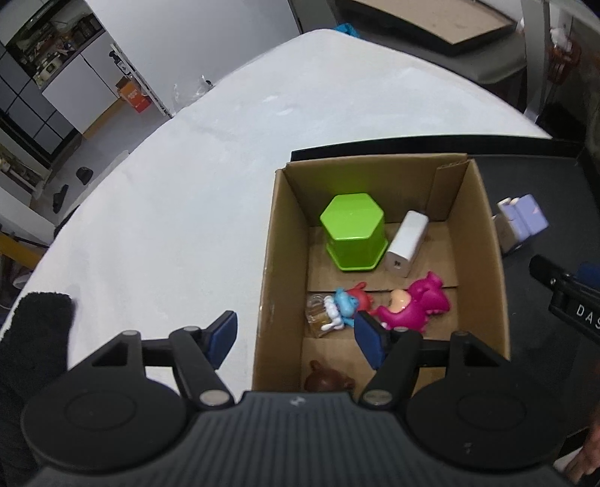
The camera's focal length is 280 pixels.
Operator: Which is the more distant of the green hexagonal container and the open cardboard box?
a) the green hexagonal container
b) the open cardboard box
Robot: a
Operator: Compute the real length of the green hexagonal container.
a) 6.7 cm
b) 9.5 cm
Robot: a
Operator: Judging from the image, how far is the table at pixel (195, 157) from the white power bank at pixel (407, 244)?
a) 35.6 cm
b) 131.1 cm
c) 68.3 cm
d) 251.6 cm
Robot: a
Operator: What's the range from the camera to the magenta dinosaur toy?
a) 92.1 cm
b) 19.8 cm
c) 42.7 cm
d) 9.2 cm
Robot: b
